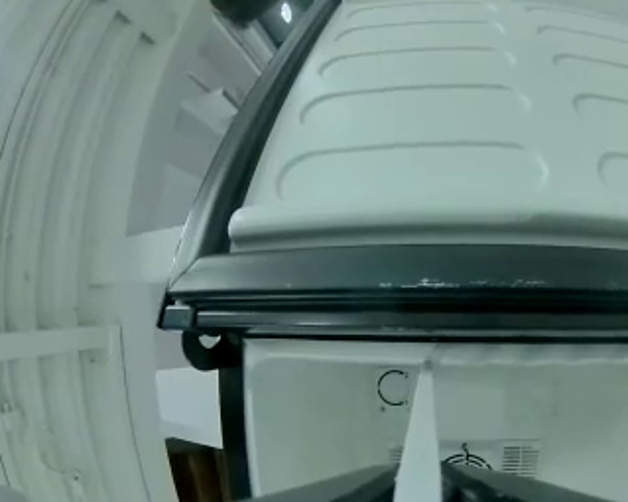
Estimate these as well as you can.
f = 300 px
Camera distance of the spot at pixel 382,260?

Close to 12.2 centimeters.

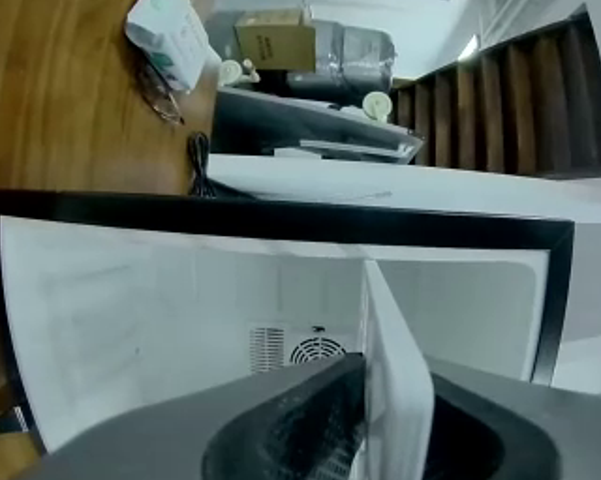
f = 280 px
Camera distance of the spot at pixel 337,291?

Close to 37.3 centimeters.

